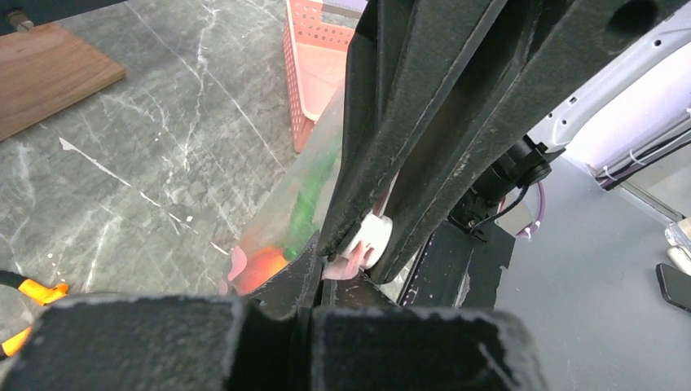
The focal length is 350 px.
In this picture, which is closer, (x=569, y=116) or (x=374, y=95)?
(x=374, y=95)

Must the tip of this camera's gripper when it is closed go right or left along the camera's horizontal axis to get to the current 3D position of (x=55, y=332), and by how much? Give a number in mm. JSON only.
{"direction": "left", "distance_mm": 21}

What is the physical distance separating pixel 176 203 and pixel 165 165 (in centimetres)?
5.5

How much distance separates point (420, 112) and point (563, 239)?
63.5 centimetres

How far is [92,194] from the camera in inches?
14.82

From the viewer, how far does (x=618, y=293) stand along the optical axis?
0.570 m

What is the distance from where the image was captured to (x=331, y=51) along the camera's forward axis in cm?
66.9

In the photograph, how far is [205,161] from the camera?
446mm

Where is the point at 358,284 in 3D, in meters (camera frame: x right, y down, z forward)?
(0.004, 0.022, 0.089)

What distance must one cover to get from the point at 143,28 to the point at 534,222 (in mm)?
700

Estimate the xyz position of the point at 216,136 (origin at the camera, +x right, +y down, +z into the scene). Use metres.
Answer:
(-0.173, -0.083, 0.475)

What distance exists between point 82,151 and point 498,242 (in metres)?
0.567

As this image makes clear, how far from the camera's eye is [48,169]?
1.230 ft

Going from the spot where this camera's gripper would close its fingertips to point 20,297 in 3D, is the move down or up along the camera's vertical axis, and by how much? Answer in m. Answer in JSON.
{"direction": "down", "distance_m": 0.071}

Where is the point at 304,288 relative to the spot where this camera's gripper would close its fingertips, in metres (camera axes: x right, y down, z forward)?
(-0.004, 0.005, -0.063)

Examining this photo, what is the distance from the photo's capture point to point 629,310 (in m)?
0.555

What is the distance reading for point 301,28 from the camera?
62.4 cm

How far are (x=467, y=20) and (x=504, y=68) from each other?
1.2 centimetres

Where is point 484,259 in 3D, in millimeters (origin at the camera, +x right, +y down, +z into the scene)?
(203, 90, 509)

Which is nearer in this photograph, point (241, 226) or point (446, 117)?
point (446, 117)

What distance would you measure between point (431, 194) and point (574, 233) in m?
0.660

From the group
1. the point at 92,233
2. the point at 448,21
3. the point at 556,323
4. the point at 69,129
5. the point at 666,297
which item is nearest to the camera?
the point at 448,21

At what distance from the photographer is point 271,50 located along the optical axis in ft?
2.012

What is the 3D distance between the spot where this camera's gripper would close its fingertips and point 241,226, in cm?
29.0

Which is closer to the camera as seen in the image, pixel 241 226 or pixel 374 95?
pixel 374 95

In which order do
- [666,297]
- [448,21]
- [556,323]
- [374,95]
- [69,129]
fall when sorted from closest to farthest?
[448,21] → [374,95] → [69,129] → [556,323] → [666,297]

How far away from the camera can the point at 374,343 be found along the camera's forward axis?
32 mm
